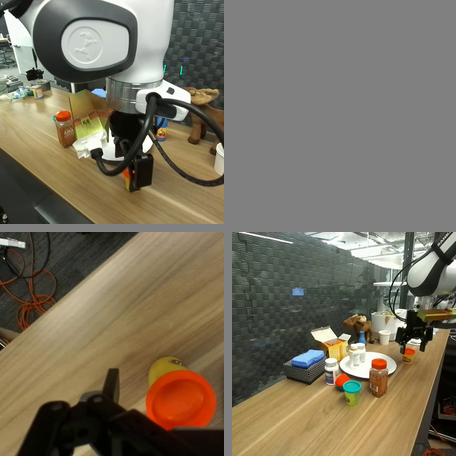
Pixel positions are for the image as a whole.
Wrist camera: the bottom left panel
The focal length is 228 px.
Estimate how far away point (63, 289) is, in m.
1.193
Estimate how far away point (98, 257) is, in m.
1.150
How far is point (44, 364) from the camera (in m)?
0.208
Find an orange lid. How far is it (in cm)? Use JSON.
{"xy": [180, 400], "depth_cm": 16.7}
